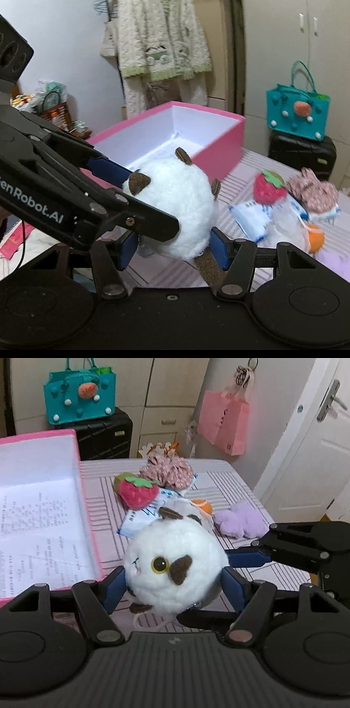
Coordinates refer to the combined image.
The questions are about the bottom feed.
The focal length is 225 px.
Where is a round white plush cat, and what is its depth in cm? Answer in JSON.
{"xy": [175, 566], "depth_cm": 13.2}
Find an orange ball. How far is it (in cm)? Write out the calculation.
Location: (202, 506)
Endpoints: (196, 499), (212, 511)
Apparent size = sqrt((212 - 196)^2 + (511 - 499)^2) = 20 px
Real size ≈ 3.7 cm
Distance from the camera = focal length * real size / apparent size = 225 * 3.7 / 20 = 41.6 cm
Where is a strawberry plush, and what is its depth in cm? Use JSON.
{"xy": [137, 492], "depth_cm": 36.0}
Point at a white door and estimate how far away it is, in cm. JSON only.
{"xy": [330, 432], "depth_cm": 85.2}
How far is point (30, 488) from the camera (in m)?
0.362
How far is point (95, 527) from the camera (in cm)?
35.0
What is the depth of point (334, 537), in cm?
14.9
